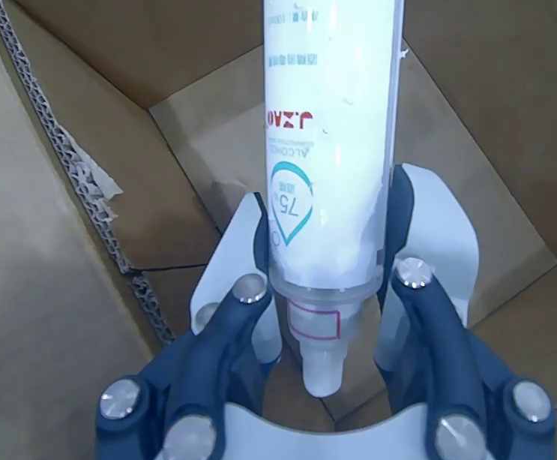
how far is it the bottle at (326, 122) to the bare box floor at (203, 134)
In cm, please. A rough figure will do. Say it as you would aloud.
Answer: twenty-two centimetres
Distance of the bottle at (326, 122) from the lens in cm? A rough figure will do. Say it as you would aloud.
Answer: nine centimetres
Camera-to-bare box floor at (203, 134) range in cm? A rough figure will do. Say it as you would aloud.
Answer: thirty centimetres
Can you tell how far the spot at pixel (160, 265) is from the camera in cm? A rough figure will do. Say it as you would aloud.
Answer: seventeen centimetres
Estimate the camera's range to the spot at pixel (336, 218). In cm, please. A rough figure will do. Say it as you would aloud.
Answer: ten centimetres
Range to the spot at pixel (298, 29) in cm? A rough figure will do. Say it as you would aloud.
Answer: nine centimetres
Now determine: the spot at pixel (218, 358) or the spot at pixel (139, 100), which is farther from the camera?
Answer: the spot at pixel (139, 100)
